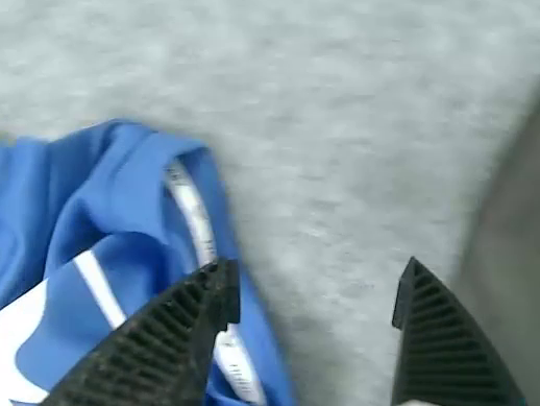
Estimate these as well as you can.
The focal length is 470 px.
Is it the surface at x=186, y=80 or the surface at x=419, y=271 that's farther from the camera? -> the surface at x=186, y=80
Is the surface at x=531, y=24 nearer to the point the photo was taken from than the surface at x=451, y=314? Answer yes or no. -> no
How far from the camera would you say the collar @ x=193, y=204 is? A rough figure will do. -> 172 millimeters
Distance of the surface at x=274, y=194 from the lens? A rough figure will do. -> 190 millimeters
